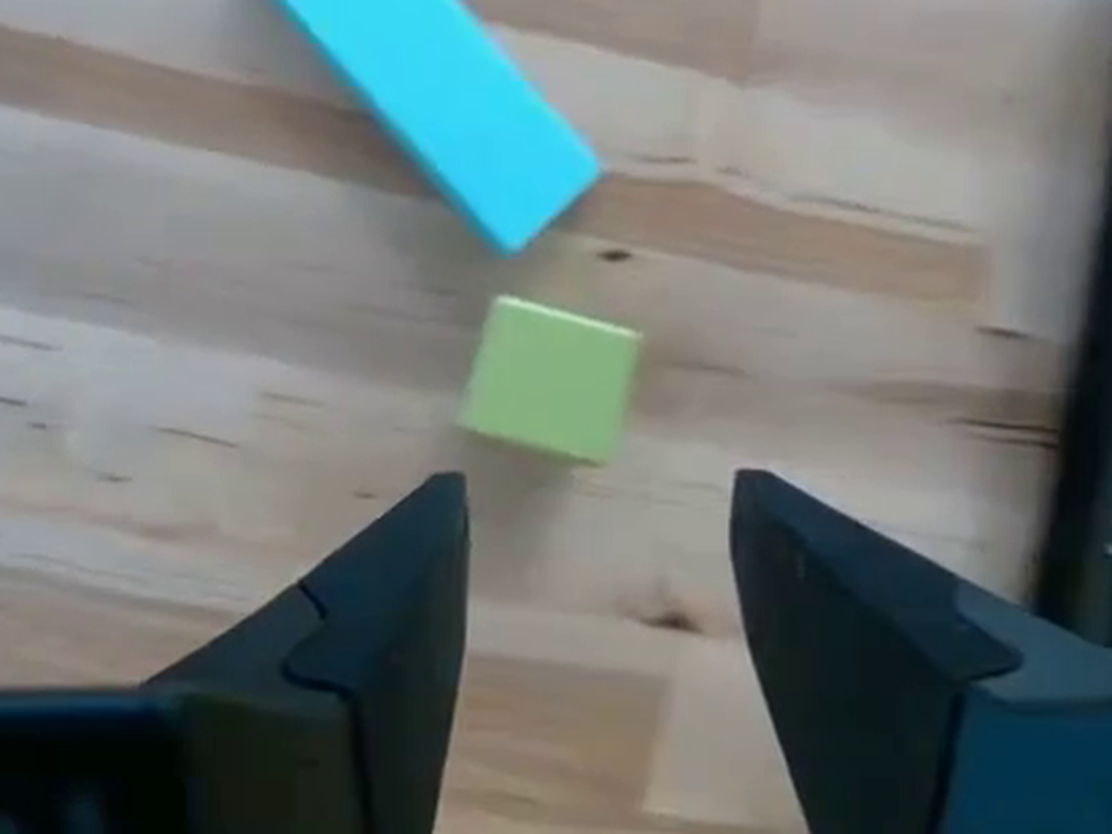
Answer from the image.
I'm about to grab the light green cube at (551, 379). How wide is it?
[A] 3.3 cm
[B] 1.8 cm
[A]

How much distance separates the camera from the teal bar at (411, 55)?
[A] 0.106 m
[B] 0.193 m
[B]

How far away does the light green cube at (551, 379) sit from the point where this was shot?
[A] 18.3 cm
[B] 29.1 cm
[A]

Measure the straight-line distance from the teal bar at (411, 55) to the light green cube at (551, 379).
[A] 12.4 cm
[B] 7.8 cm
[B]

